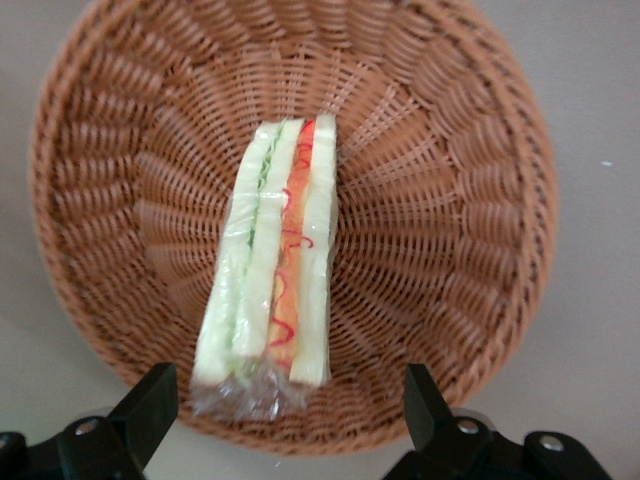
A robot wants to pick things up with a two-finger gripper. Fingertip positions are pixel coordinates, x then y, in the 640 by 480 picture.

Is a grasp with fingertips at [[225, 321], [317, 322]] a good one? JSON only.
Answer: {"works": false, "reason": "too_narrow"}

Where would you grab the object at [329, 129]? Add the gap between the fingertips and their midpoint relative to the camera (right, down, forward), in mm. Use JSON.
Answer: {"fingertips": [[182, 323], [366, 320]], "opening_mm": 83, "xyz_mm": [-23, 33, 168]}

